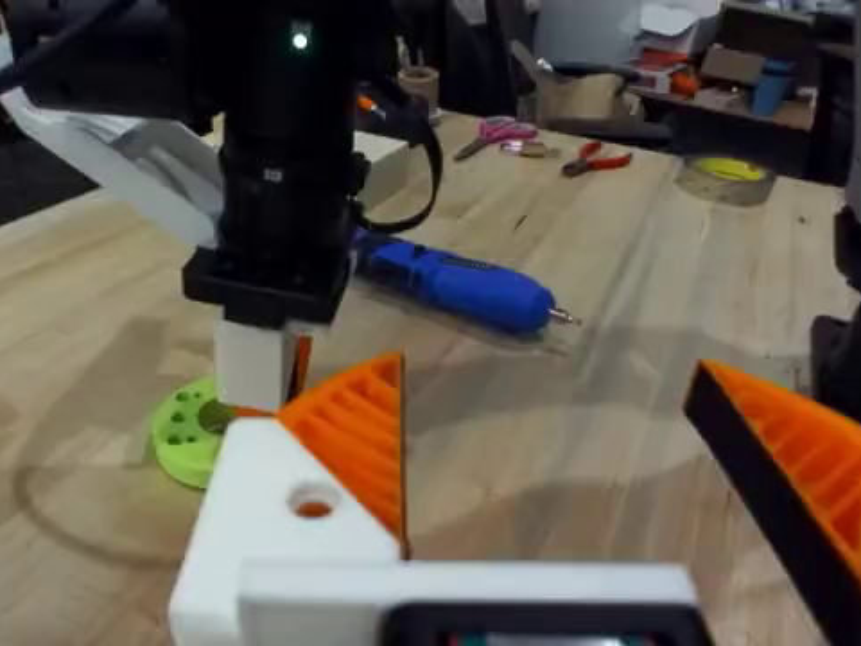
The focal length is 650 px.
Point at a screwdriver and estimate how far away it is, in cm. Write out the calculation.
Location: (478, 289)
Opposite edges: (456, 313), (474, 260)
Apparent size = √((474 − 456)² + (313 − 260)²) = 56 px
Physical size ≈ 4.4 cm
Depth = focal length × physical size ÷ apparent size = 650 × 4.4 ÷ 56 = 51.1 cm
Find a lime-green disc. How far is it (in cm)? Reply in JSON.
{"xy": [191, 420], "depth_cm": 38.4}
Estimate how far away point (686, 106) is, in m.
2.035
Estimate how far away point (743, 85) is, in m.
2.095
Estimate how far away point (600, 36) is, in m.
2.284
